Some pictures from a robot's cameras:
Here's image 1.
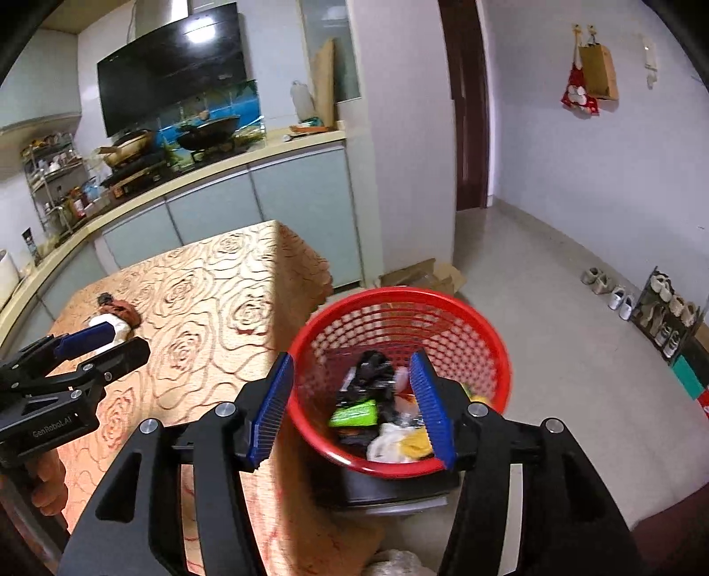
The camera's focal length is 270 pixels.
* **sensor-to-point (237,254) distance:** 17 inches
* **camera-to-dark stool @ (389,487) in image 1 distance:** 11 inches
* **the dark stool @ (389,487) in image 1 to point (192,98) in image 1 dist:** 69 inches
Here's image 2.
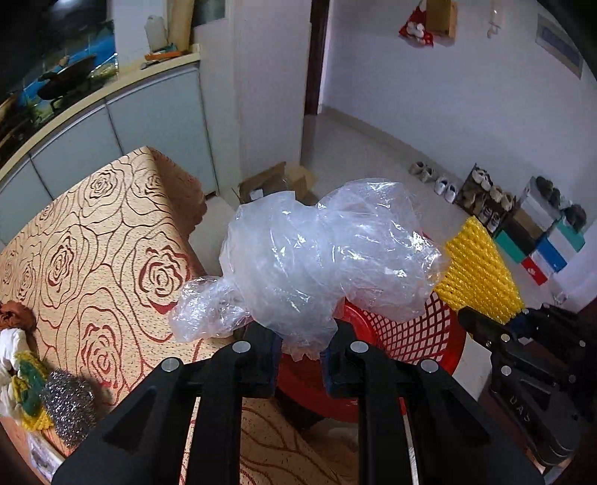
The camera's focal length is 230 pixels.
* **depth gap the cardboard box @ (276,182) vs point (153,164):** 27 inches
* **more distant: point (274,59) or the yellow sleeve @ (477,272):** Point (274,59)
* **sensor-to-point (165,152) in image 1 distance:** 44 inches
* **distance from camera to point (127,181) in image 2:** 10 inches
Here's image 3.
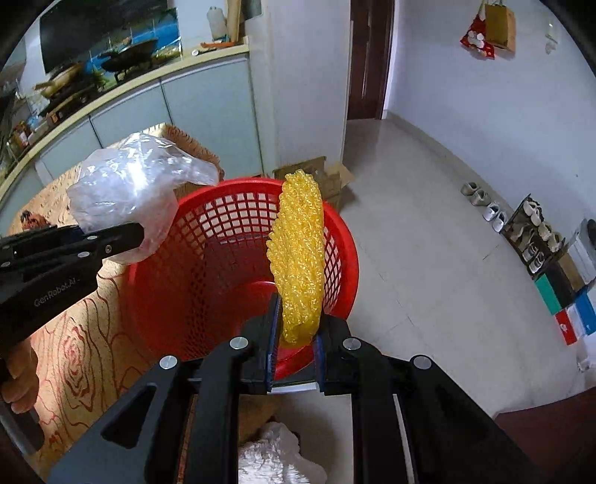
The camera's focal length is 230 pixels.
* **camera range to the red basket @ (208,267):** 11 inches
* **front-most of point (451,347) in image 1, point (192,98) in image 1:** Point (451,347) in image 1
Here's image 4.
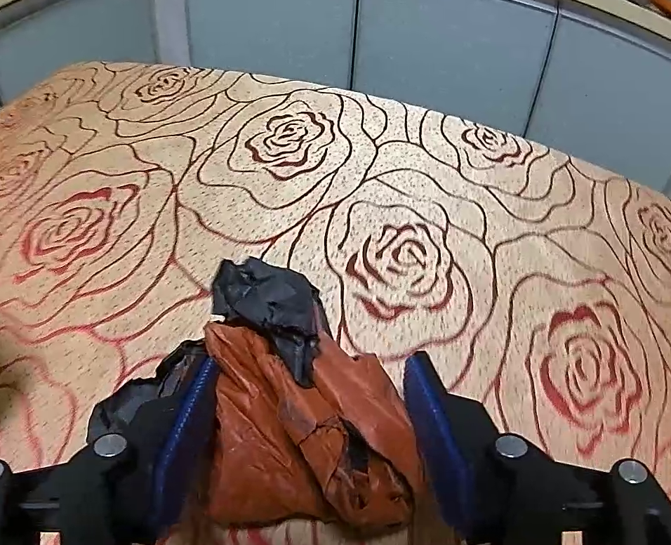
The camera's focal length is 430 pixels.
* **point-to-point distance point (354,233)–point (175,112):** 7 inches
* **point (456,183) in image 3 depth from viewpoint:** 51 inches
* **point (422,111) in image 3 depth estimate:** 58 inches
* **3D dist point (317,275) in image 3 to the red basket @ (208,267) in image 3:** 9 inches
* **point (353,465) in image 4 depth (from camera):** 4 inches
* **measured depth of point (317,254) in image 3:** 4 inches
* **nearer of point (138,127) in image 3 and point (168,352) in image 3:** Point (168,352) in image 3
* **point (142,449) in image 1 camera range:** 2 inches
